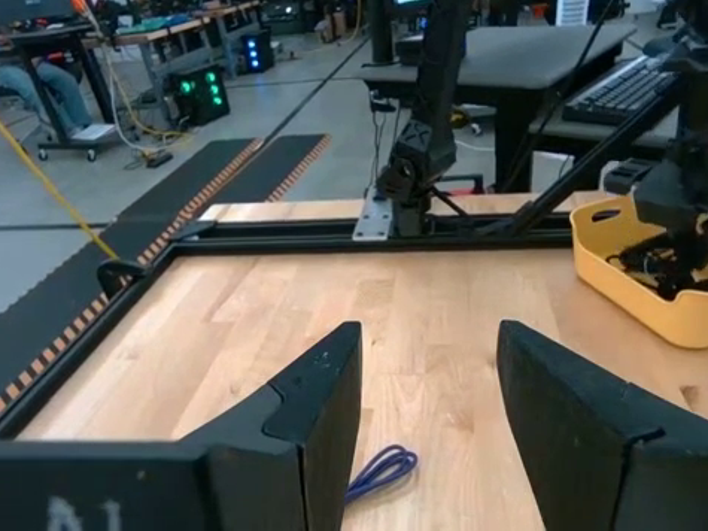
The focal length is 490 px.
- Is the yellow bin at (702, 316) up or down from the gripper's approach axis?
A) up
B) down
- B
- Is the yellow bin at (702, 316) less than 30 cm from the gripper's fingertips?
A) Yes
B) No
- B
